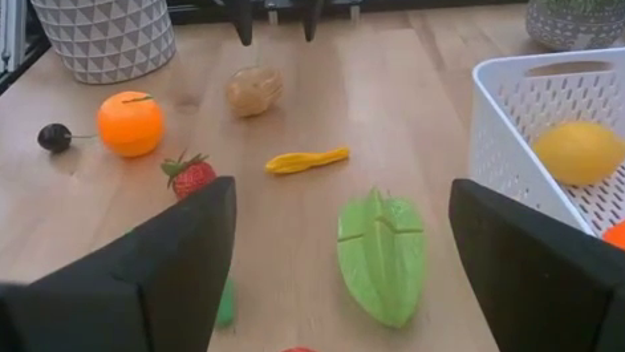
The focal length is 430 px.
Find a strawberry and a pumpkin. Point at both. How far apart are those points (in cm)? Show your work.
Strawberry: pixel (191, 174), depth: about 30.3 cm
Pumpkin: pixel (254, 89), depth: about 38.4 cm
Difference across the image: about 7.6 cm
Depth difference = 38.4 - 30.3 = 8.1 cm
Distance = sqrt(difference across the image^2 + depth difference^2) = sqrt(7.6^2 + 8.1^2) = 11.1 cm
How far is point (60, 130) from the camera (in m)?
0.372
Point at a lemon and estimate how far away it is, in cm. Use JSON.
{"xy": [580, 150], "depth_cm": 28.0}
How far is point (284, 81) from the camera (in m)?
0.448
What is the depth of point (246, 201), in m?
0.317
